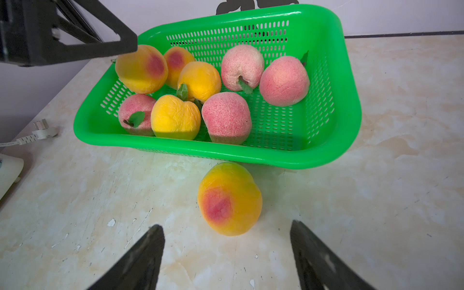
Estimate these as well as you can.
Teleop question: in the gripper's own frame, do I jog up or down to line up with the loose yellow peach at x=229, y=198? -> Down.
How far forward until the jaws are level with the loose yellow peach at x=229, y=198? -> 2.5 inches.
